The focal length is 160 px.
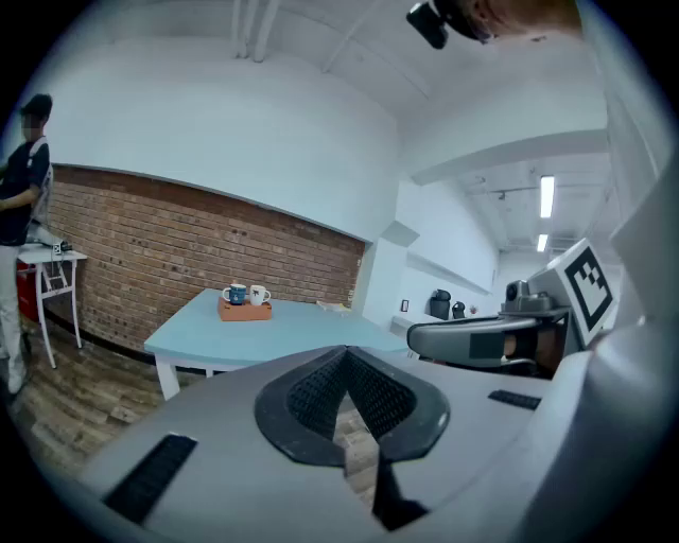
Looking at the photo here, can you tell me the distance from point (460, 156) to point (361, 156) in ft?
2.789

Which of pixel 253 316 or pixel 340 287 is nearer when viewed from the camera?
pixel 253 316

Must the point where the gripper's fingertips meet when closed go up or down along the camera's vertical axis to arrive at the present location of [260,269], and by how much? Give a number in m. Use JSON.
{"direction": "up", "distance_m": 0.060}

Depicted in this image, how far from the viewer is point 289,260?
48.13 inches

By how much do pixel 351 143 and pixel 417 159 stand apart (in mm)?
646

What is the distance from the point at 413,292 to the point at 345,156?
1.793 meters

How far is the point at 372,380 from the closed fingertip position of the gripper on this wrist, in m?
0.034

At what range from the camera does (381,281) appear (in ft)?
4.819

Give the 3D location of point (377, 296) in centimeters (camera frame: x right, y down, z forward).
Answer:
(32.0, 23.9, 146.0)

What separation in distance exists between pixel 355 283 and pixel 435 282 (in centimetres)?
154.5

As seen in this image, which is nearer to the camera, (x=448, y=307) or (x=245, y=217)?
(x=245, y=217)

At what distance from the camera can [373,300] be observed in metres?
1.446

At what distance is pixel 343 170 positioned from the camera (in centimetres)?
121.9

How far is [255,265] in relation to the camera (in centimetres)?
109.4

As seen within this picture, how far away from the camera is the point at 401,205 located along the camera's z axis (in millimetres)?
1306

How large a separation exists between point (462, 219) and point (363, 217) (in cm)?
234.0

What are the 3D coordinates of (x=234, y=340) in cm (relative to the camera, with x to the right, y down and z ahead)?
(-38.9, 25.5, 49.0)

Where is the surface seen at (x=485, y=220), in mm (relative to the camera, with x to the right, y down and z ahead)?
(3671, -1310, 3224)

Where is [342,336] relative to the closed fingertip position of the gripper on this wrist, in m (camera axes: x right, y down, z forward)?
(-0.011, 0.290, 0.688)

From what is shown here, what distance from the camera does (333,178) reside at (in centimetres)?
118.6

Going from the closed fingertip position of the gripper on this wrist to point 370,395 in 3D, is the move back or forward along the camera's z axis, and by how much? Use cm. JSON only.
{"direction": "back", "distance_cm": 3.1}

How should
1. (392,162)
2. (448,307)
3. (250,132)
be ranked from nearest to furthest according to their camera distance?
1. (250,132)
2. (392,162)
3. (448,307)

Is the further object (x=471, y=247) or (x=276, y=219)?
(x=471, y=247)

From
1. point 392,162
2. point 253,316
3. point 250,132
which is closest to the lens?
point 253,316

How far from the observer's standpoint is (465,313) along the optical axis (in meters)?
2.653

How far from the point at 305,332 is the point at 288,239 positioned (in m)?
0.754

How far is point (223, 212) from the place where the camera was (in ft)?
3.084
